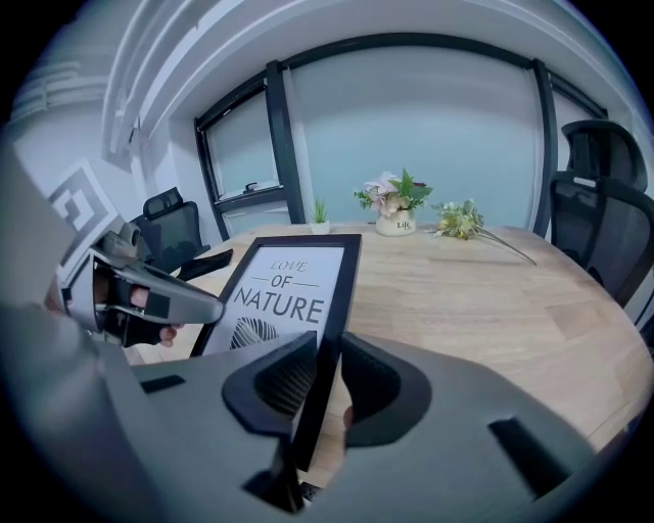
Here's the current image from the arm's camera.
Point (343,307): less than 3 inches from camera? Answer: no
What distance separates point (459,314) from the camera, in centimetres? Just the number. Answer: 17.4
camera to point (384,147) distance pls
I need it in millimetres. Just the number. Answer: 722
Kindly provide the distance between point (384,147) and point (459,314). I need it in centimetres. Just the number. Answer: 88.9
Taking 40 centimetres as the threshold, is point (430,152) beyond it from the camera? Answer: yes
